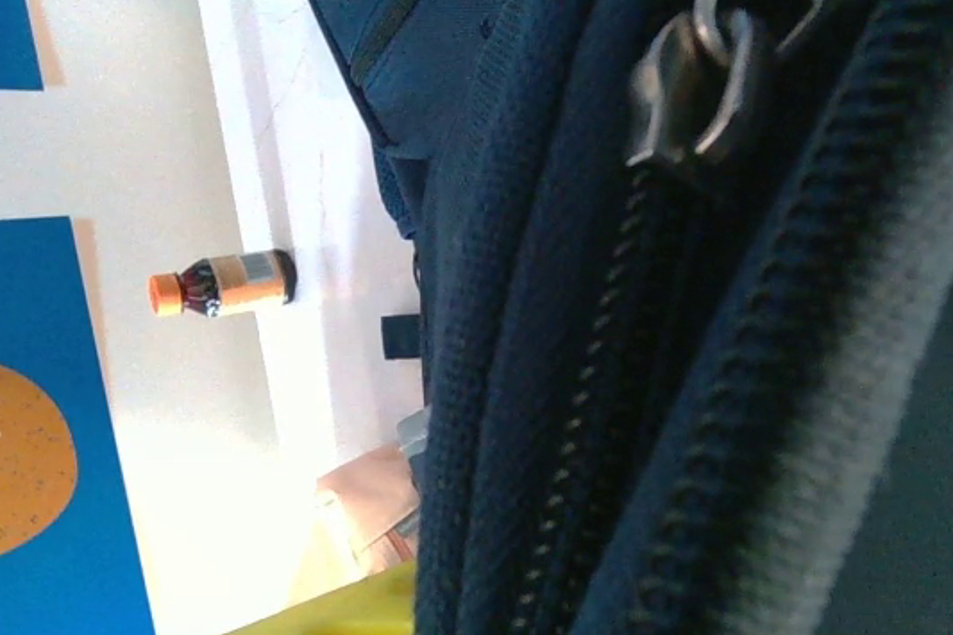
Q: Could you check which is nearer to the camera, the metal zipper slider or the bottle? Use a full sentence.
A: In the depth comparison of the metal zipper slider and the bottle, the closer one is the metal zipper slider.
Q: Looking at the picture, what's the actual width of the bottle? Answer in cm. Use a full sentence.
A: In reality, the bottle is 4.3 cm wide.
